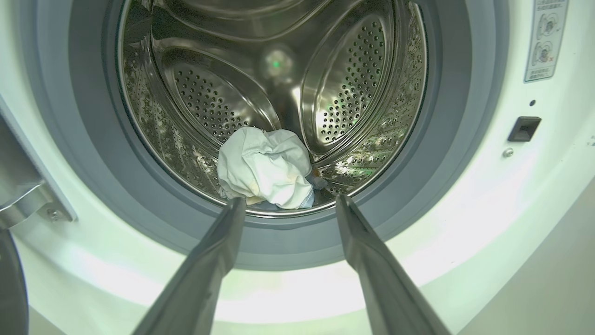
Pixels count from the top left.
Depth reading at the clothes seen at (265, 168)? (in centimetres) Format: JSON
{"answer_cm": 30.0}
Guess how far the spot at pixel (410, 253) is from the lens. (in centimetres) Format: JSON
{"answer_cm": 24.4}
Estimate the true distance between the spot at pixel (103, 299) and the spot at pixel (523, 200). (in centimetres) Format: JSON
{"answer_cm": 40.9}
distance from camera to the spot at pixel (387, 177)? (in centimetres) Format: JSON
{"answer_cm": 25.6}
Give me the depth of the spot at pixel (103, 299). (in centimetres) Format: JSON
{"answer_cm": 21.4}
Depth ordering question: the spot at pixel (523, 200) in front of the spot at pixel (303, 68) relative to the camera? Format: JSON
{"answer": true}
